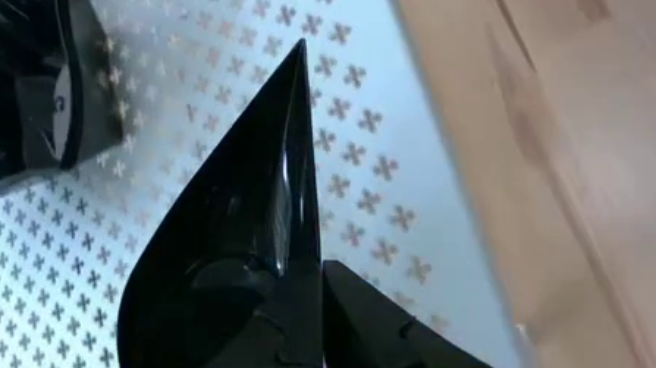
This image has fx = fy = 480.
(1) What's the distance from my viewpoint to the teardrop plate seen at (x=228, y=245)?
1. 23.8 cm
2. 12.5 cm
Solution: 2
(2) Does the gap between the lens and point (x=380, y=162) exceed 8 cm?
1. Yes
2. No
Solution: 1
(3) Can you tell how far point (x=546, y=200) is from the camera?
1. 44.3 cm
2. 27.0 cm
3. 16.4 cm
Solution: 2
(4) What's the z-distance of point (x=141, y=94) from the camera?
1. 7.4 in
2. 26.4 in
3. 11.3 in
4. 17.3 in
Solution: 1
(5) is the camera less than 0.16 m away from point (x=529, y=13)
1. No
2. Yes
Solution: 1
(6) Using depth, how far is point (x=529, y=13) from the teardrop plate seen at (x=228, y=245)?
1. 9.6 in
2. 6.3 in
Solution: 1
